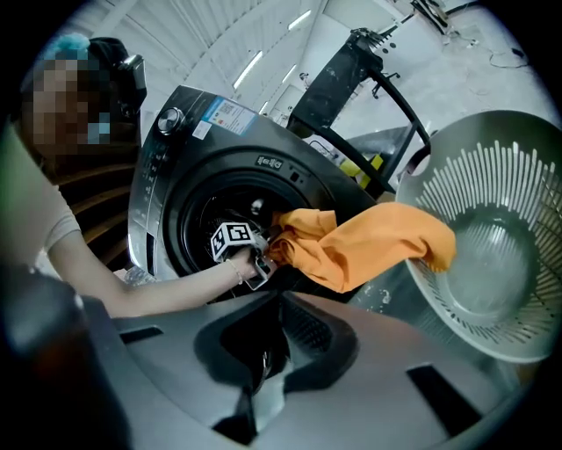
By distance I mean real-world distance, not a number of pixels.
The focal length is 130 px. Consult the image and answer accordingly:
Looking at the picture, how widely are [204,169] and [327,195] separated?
0.978 feet

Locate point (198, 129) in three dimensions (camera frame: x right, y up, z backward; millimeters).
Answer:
(-182, 206, -219)

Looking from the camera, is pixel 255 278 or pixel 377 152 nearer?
pixel 255 278

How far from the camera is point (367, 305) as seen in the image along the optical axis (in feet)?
1.328

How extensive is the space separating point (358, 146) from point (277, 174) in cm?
93.7

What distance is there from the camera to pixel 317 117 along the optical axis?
0.395 m

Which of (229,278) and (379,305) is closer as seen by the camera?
(229,278)

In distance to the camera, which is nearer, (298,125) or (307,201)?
(307,201)

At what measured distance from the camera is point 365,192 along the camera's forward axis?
0.339 meters

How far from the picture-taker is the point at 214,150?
23.8 centimetres

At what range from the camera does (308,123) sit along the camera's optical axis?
0.405 meters

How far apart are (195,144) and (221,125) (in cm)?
7.0

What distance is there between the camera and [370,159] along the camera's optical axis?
0.589 meters

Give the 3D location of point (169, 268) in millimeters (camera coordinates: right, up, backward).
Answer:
(-330, -125, -304)

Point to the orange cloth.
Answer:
(369,243)

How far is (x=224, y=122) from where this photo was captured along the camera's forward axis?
0.736 feet

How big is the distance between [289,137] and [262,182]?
4.60 inches

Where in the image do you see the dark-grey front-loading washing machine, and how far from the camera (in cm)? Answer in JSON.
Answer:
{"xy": [162, 189], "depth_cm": 24.3}

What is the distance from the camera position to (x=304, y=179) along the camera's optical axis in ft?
0.983
